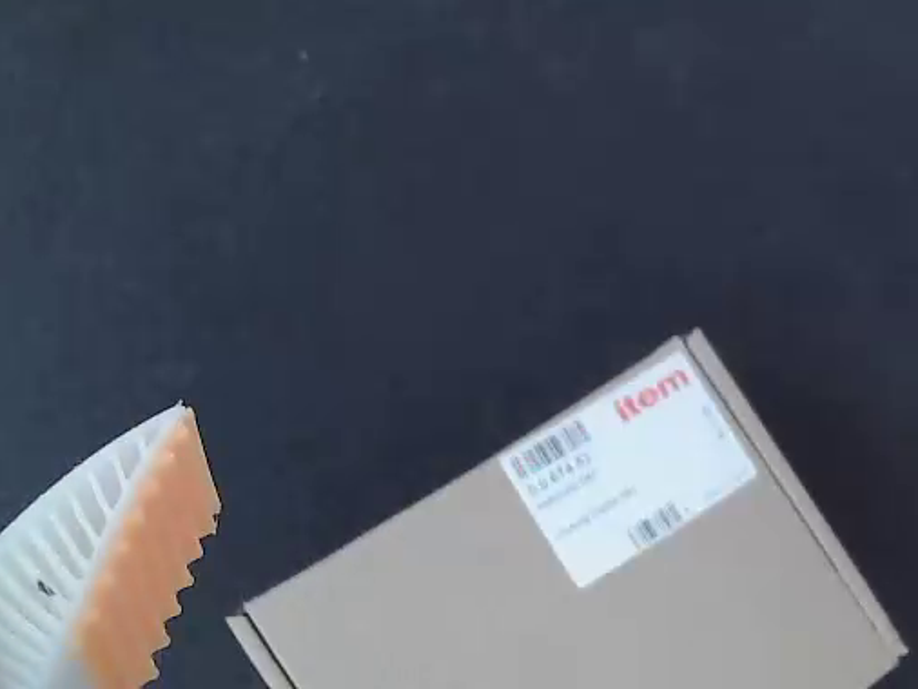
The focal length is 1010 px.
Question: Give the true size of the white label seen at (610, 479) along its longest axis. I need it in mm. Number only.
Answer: 63

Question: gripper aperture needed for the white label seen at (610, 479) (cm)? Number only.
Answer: 4.4

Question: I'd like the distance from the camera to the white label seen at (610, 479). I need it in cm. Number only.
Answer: 27.7

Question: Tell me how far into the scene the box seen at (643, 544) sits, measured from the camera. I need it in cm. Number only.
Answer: 27.2

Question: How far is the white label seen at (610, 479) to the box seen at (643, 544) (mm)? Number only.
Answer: 21

